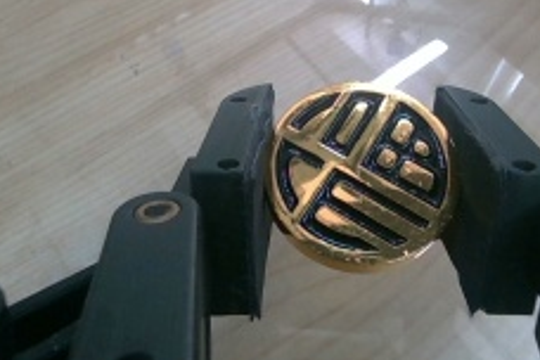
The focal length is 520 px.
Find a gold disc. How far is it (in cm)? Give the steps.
Position in the image: (358, 178)
Edge pixels: (362, 84), (362, 271)
Apparent size = 271 - 84 = 187 px
Physical size ~ 3.5 cm
Distance = focal length * physical size / apparent size = 520 * 3.5 / 187 = 9.7 cm
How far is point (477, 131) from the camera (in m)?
0.087
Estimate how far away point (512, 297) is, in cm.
7.9
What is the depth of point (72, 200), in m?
0.159
